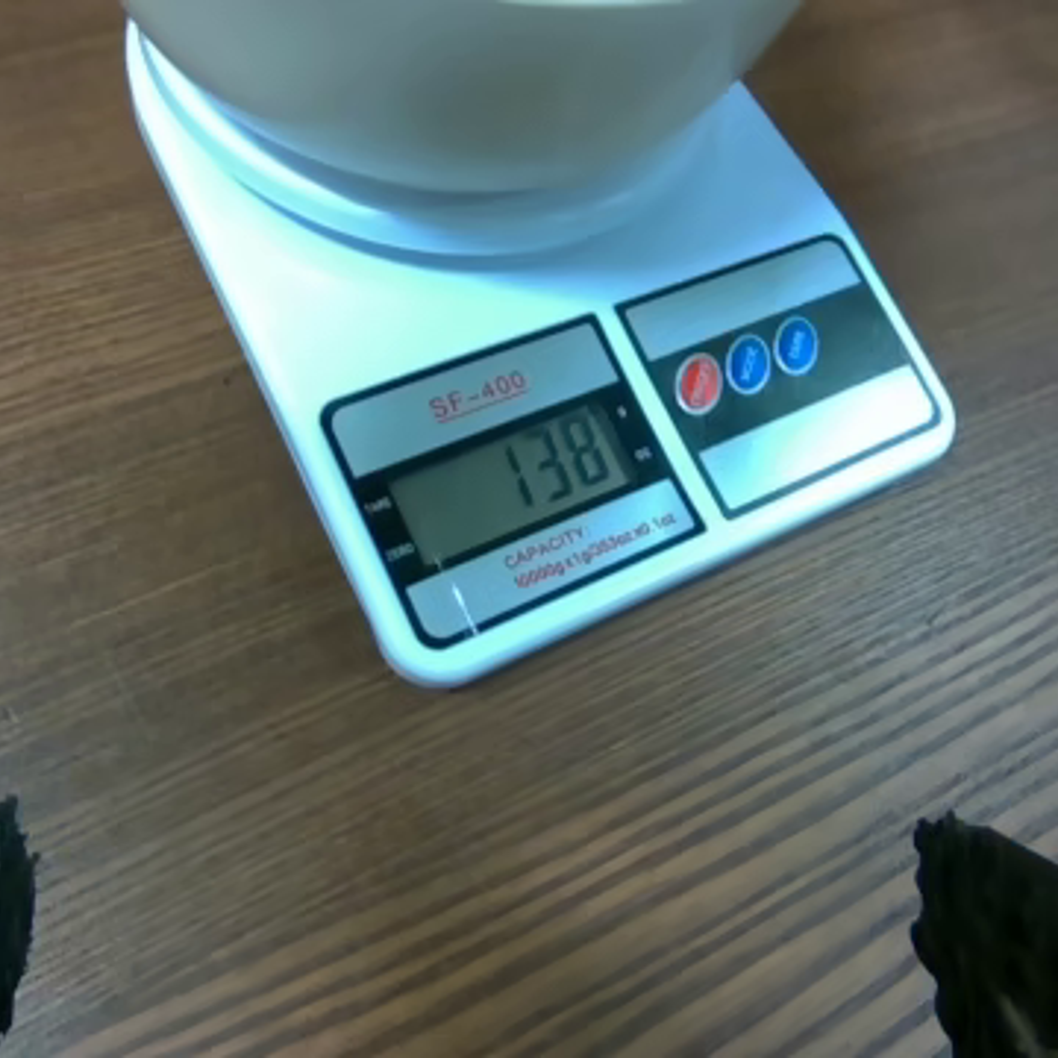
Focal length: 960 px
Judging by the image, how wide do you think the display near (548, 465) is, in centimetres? roughly 1.9 cm
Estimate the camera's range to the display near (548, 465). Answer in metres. That's 0.203 m.
